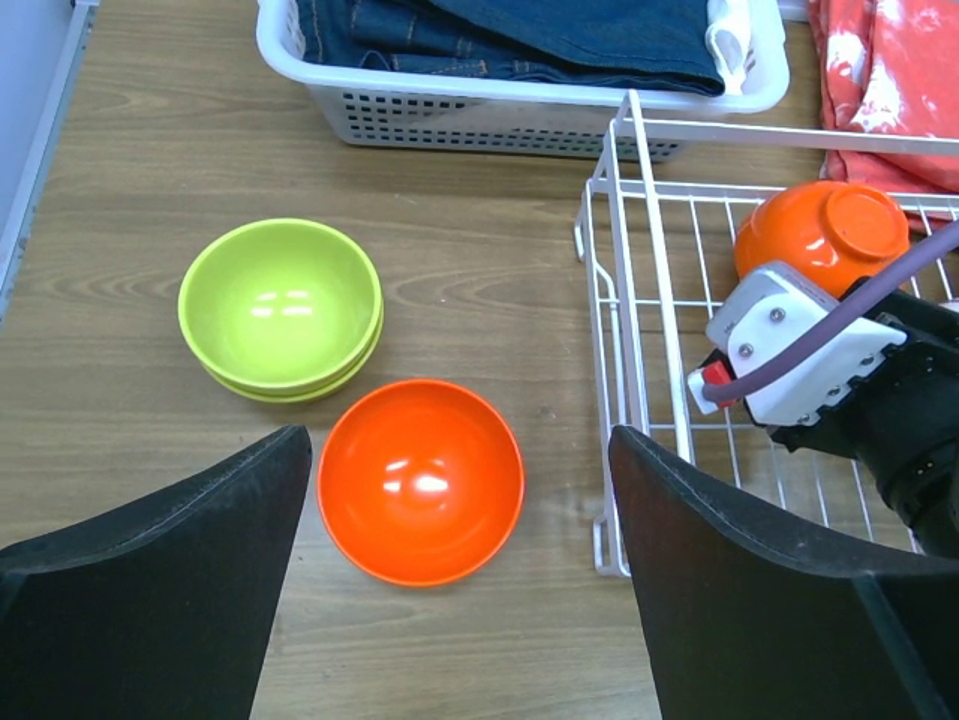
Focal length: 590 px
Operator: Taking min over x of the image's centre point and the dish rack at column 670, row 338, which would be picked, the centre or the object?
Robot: the centre
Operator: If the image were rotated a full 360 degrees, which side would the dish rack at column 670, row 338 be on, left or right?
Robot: right
